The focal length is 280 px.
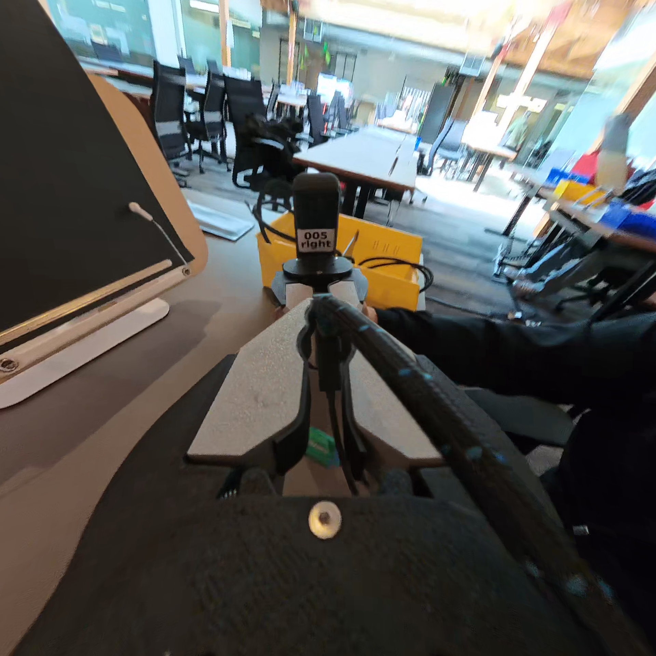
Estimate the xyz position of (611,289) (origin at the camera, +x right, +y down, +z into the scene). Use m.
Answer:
(2.312, -0.311, 2.245)

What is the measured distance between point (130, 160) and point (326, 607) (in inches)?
17.49

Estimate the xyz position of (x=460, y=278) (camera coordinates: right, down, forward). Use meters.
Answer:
(1.198, -0.448, 2.497)

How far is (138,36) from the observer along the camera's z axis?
4596 millimetres

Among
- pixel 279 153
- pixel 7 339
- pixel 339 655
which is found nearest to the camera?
pixel 339 655

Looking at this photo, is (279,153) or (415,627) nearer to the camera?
(415,627)

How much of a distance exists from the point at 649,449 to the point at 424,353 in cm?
24.6

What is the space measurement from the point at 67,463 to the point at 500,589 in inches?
13.98

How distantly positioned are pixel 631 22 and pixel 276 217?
716.6 centimetres

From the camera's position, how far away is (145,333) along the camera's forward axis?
15.32 inches

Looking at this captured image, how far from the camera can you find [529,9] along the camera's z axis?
4549 millimetres

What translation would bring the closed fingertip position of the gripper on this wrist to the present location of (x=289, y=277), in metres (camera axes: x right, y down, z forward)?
(-0.038, -0.036, 0.122)

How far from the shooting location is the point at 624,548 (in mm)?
278

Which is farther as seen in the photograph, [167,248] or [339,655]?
[167,248]

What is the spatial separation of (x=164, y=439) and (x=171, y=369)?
12.94 inches

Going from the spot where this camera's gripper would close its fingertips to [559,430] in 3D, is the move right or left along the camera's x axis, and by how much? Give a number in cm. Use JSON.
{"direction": "right", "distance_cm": 39.8}

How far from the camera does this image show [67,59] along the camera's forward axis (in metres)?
0.29

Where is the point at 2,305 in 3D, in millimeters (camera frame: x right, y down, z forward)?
(-272, -19, 231)

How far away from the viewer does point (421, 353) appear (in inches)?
15.88

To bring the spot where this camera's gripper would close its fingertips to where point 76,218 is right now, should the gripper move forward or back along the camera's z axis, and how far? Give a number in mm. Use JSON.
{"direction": "forward", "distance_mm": 126}

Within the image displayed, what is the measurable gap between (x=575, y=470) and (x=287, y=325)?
45.9 centimetres

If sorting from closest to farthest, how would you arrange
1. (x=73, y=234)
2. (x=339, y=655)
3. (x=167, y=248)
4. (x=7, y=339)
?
(x=339, y=655) < (x=7, y=339) < (x=73, y=234) < (x=167, y=248)

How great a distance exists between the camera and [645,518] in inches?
10.72

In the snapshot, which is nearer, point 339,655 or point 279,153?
point 339,655

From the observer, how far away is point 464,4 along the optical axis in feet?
15.35

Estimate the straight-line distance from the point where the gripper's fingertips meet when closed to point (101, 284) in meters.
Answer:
0.28

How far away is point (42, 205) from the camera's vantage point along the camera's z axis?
0.26 m
